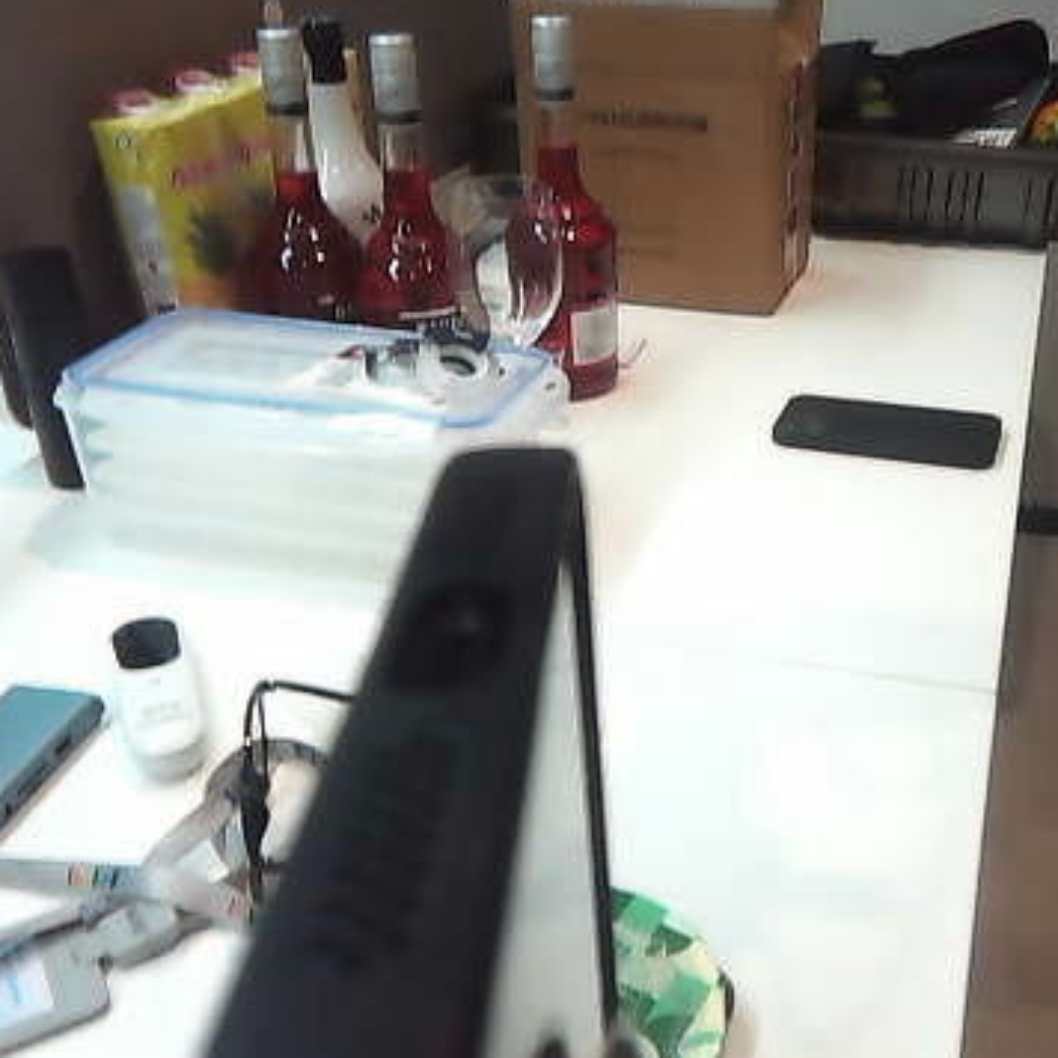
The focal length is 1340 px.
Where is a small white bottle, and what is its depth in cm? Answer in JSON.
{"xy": [156, 687], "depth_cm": 69.7}
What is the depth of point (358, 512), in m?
0.81
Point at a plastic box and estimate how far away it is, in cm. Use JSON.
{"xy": [236, 435], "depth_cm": 80.7}
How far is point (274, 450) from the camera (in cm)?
80.4
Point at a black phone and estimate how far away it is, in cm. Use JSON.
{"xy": [818, 420], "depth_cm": 101.7}
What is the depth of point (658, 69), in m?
1.17
